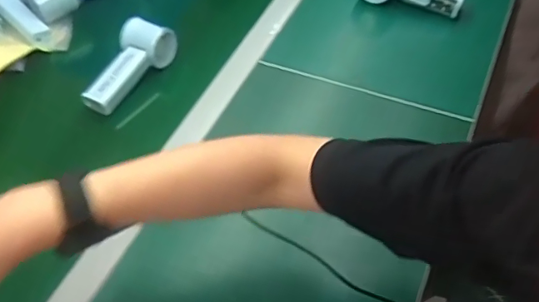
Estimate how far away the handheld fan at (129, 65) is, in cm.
65.9
